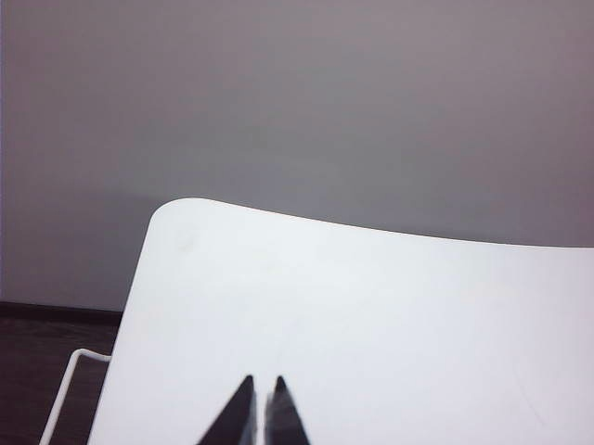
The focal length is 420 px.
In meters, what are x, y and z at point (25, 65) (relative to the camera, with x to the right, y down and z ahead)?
(-0.410, -0.232, 0.618)

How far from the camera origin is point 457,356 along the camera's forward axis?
37.2cm

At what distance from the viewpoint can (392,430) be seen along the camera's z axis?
30.7 centimetres

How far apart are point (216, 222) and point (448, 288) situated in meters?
0.254

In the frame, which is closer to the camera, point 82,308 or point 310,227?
point 310,227

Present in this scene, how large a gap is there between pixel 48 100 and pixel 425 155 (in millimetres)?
616

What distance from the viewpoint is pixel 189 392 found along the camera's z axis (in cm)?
29.9

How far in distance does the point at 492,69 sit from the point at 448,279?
1.243ft

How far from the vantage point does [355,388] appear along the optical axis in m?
0.327

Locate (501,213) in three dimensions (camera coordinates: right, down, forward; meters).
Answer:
(0.386, -0.019, 0.830)

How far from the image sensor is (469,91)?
2.195ft

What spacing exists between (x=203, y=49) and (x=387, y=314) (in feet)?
1.504

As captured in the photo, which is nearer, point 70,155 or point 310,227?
point 310,227

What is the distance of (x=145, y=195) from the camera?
774mm

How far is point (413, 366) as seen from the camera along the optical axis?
35.5cm

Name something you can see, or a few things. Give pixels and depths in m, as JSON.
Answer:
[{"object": "white table", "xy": [371, 307], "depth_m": 0.399}, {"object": "dark floor", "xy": [37, 362], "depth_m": 0.926}]

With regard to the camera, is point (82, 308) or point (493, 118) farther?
point (82, 308)

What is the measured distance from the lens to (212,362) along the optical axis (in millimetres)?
320
